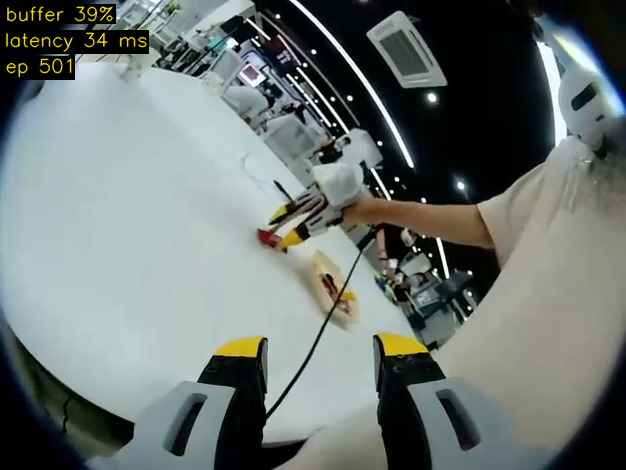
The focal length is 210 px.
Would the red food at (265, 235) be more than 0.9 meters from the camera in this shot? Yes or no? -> No
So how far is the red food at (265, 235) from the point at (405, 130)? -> 4.334 meters
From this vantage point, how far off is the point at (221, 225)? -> 0.303 meters
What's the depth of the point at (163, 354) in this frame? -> 0.115 meters
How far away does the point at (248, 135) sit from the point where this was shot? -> 0.830 meters
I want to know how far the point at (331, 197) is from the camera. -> 0.345 meters
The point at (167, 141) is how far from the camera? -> 0.270 meters
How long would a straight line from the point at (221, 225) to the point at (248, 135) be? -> 0.716 meters
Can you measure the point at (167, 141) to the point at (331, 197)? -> 0.323 meters
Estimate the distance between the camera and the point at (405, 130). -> 3.571 meters
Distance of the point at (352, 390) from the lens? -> 0.312 meters
